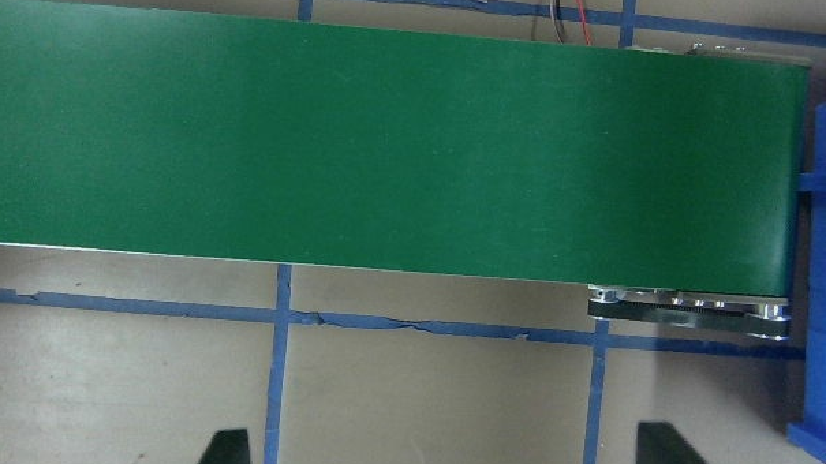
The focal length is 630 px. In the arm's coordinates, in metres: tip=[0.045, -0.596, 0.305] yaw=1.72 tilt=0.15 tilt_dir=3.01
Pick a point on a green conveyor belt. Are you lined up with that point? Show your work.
Green conveyor belt: at (150, 131)
Spot straight below the gripper: (392, 304)
Gap right in the picture ≈ -0.149 m
Gap up in the picture ≈ 0.116 m
Picture right, in the arm's axes = (cos(yaw), sin(yaw)) = (cos(1.72), sin(1.72)) = (-0.149, 0.989)
Picture up, in the arm's axes = (-sin(yaw), cos(yaw)) = (-0.989, -0.149)
Move = gap right × picture right + gap up × picture up = -0.149 × (-0.149, 0.989) + 0.116 × (-0.989, -0.149) = (-0.093, -0.165) m
Target = tip + move = (0.045, -0.596) + (-0.093, -0.165) = (-0.048, -0.761) m
Length of the move = √((-0.093)² + (-0.165)²) = 0.189 m
Lined up (within 0.02 m)? 0.189 ≥ 0.02, so no
